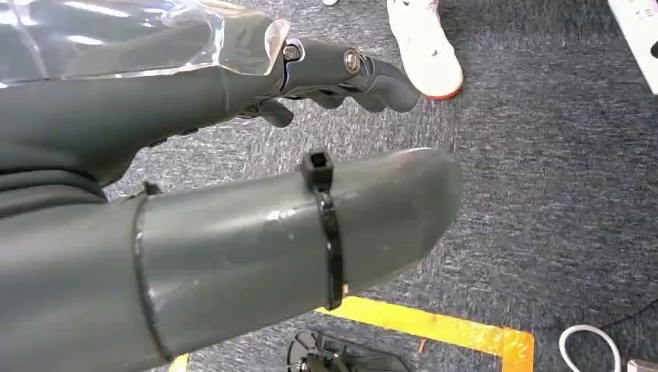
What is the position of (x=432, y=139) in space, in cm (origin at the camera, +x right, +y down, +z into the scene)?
(19.5, -9.7, 66.3)

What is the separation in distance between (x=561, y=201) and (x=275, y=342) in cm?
58.5

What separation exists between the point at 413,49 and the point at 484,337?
0.550m

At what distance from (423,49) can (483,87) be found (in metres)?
0.140

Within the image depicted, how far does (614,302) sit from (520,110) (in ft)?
1.157

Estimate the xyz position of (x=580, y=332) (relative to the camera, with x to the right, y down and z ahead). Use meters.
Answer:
(0.376, 0.223, 0.503)

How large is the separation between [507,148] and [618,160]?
0.170 m

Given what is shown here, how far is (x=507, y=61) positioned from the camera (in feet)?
2.155

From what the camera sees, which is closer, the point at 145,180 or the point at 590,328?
the point at 590,328

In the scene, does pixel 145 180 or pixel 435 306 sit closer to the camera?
pixel 435 306

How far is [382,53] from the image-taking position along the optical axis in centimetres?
75.7

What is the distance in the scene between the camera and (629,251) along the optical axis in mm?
512

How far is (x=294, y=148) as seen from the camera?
760 mm

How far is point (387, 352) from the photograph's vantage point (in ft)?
1.909

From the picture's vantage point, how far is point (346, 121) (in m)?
0.737

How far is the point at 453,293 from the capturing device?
0.576 m

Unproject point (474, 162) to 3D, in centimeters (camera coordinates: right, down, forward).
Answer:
(26.3, -4.8, 62.4)

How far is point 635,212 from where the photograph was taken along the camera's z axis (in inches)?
20.60

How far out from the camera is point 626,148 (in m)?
0.551

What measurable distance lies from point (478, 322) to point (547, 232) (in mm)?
190

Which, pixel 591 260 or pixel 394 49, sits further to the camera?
pixel 394 49
